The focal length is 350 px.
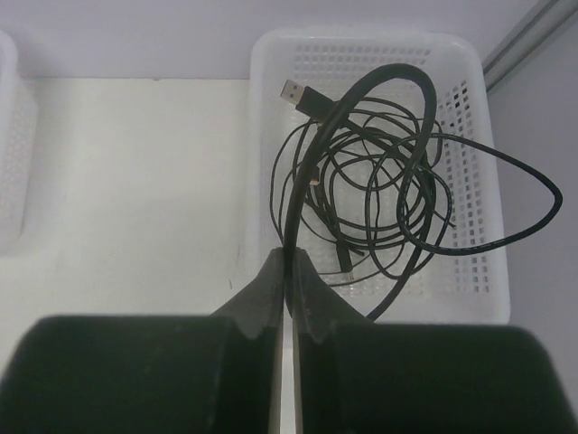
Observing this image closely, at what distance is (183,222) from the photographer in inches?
18.08

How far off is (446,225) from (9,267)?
544mm

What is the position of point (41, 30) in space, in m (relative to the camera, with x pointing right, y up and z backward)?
(-0.288, 0.222, -0.404)

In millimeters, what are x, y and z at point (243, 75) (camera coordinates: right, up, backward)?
(-66, 206, -495)

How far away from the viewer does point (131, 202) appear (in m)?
0.461

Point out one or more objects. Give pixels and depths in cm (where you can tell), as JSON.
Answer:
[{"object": "thicker black cable", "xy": [361, 89]}, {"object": "USB plug", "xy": [292, 90], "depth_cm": 16.3}]

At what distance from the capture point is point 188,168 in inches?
18.69

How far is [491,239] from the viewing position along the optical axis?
1.221 ft

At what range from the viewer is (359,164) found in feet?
1.566

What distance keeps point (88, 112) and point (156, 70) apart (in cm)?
11.1

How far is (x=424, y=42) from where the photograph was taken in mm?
421

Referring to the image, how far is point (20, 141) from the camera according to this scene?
1.370 feet

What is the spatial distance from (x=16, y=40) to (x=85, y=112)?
10.2cm

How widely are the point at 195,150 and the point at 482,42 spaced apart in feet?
1.290

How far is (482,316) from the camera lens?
362 millimetres

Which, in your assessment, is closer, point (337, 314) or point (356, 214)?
point (337, 314)

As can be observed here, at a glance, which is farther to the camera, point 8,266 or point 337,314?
point 8,266

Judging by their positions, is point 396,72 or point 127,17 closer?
point 396,72
